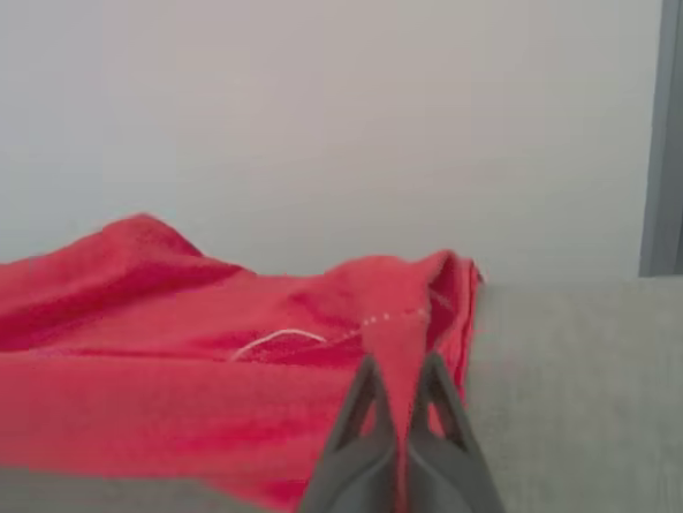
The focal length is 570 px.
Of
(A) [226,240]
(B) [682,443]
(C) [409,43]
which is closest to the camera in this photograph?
(B) [682,443]

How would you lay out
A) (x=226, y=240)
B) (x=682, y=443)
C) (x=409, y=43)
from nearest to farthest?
1. (x=682, y=443)
2. (x=409, y=43)
3. (x=226, y=240)

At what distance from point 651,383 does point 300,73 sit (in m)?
0.291

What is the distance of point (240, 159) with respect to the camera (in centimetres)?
44.3

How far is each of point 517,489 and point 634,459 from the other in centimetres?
4.3

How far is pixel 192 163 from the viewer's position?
455mm

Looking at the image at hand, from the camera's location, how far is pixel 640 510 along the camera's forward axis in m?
0.180

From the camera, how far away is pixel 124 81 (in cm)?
41.8

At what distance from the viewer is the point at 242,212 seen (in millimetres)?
478

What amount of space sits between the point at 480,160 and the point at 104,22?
0.901 ft

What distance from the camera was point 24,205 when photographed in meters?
0.524

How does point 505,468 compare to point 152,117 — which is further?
point 152,117

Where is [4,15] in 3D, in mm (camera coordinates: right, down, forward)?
(-233, -167, 413)

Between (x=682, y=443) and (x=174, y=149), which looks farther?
(x=174, y=149)

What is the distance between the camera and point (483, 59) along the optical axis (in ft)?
1.205

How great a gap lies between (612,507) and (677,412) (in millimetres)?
48

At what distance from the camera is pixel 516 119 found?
0.385m

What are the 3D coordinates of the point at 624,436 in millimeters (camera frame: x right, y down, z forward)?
(105, 67, 201)

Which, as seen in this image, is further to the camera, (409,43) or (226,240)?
(226,240)

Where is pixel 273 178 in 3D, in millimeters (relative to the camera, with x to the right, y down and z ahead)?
(-52, -60, 448)

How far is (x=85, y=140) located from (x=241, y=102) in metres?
0.139

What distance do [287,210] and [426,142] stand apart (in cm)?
13.0

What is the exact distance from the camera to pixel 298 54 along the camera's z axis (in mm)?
386
